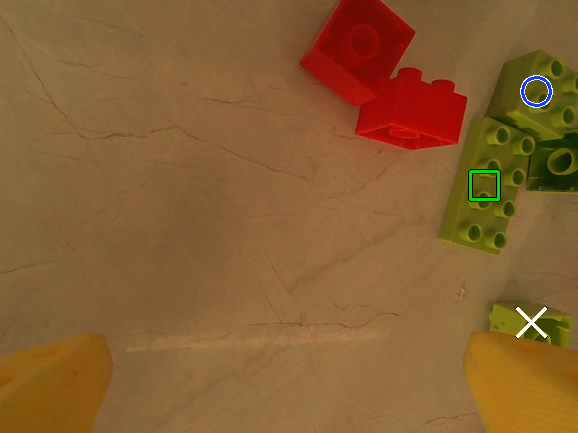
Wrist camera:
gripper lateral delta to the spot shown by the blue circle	Right by 5 inches.
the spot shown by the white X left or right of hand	Right.
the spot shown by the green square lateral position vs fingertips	Right by 4 inches.
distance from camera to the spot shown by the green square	7 inches.
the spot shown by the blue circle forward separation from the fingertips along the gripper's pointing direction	4 inches.
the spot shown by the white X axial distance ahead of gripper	3 inches.
